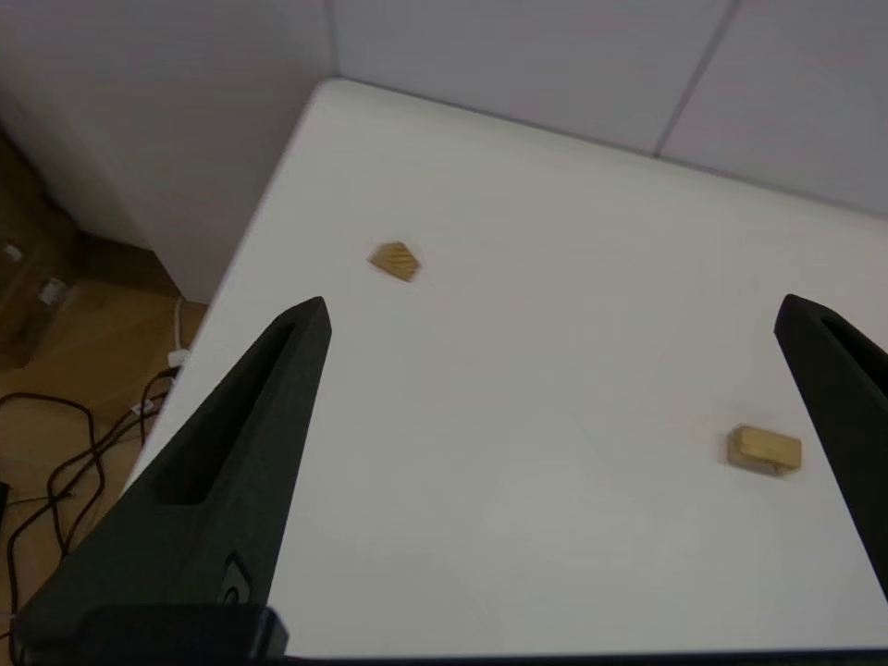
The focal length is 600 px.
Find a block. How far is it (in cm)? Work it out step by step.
Location: (762, 451)
Edges: (728, 442), (800, 461)
Size in the image = sqrt((800 - 728)**2 + (461 - 442)**2) = 74 px
Real size ~ 6.8 cm
Depth = focal length * real size / size in the image = 600 * 6.8 / 74 = 55.1 cm
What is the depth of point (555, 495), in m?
0.54
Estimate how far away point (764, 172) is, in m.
0.74
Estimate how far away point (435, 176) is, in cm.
68.1
